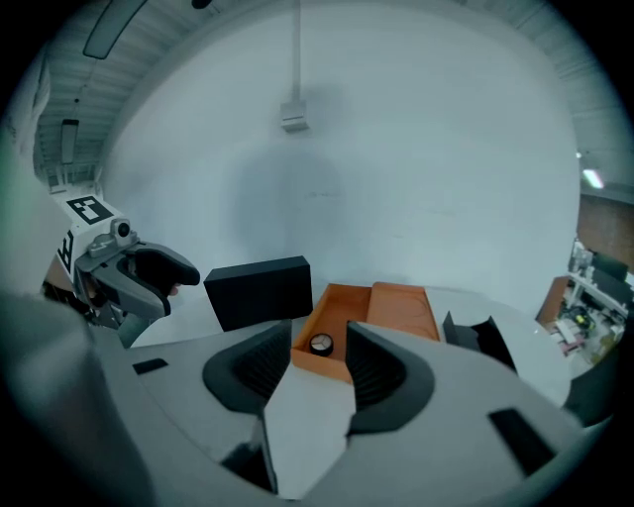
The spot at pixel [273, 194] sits 0.49 m from the camera.
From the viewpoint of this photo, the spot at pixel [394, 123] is 0.35 m away.
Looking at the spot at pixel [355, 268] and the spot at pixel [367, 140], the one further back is the spot at pixel [355, 268].
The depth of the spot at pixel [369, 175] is 0.42 m.
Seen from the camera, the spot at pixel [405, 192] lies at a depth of 0.41 m.
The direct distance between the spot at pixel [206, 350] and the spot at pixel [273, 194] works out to 0.51 m.
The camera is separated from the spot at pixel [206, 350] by 0.05 m.
